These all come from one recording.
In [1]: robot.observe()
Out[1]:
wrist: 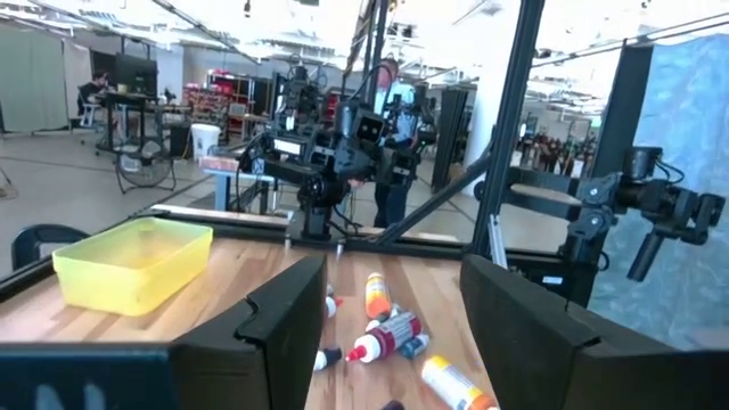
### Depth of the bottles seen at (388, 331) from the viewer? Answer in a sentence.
It's roughly 44.7 cm from the lens.

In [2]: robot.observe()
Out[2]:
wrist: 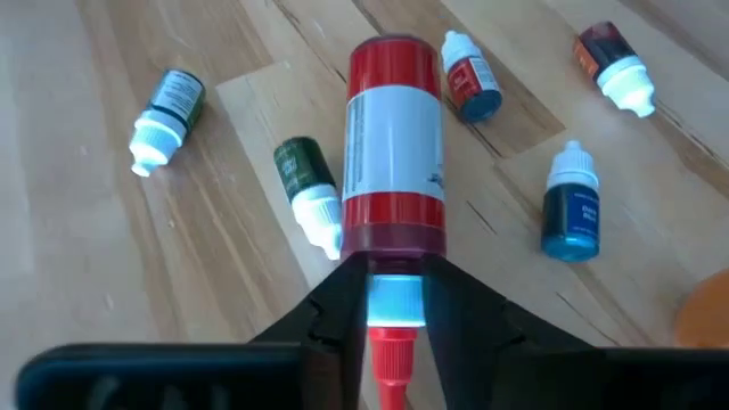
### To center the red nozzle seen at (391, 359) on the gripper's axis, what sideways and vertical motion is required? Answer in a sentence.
Adjust 0.3 cm left and 1.9 cm down.

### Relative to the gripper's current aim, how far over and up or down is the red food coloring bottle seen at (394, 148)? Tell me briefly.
0.2 cm left and 3.5 cm up, roughly.

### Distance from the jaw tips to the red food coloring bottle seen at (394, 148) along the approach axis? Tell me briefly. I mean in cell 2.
1.2 cm.

